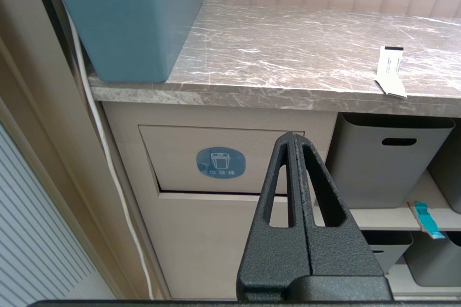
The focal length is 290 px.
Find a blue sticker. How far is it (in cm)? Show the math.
Pixel: (221, 161)
Opposite edges: (196, 163), (245, 163)
Apparent size = 245 - 196 = 49 px
Physical size ~ 10.1 cm
Distance from the camera = focal length * physical size / apparent size = 290 * 10.1 / 49 = 59.8 cm
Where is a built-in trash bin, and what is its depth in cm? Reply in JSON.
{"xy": [452, 261], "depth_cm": 92.1}
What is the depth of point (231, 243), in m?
0.79
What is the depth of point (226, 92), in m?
0.43
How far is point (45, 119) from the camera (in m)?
0.44
